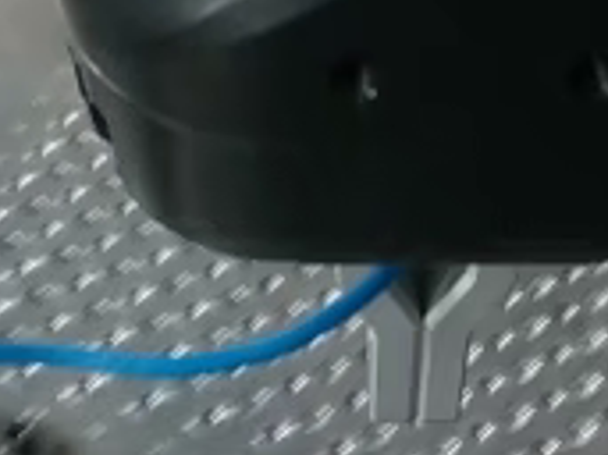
- Is the camera closer to the surface at (151, 257) than to the surface at (62, 410)?
= no
- the depth at the surface at (599, 399) in cm? Just the number.
= 34.1
- camera to the surface at (229, 382) distance pls
Report lengths in cm. Just the number.
= 33.5
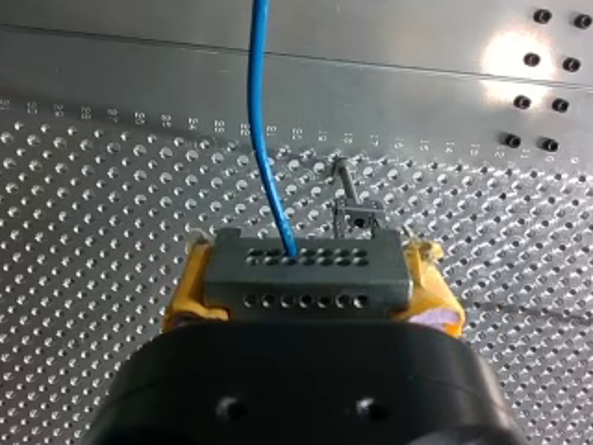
- the depth at the surface at (536, 91) in cm? Just the number.
= 43.8
- camera to the surface at (141, 160) distance pls
Report lengths in cm. Just the number.
= 46.3
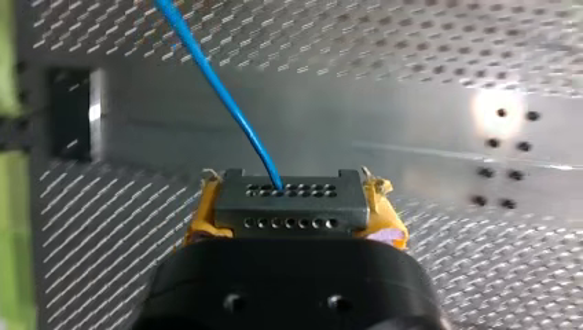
- the depth at the surface at (325, 127) in cm? Just the number.
= 45.0
- camera to the surface at (557, 228) distance pls
Report lengths in cm. Just the number.
= 44.7
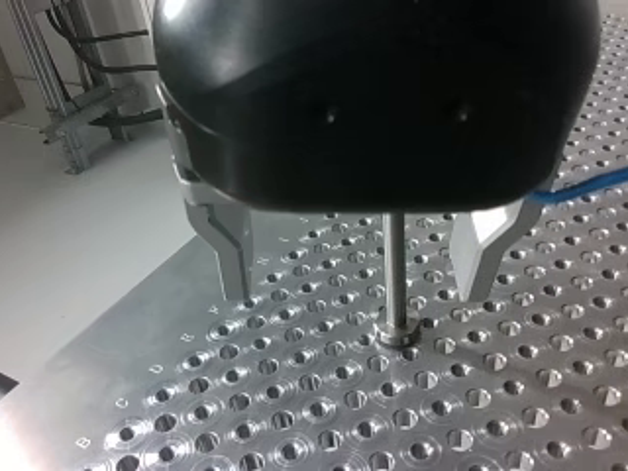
- the depth at the thin metal post at (395, 273) in cm? Just the number.
= 22.9
- camera to the surface at (585, 136) distance pls
Report lengths in cm. Just the number.
= 37.2
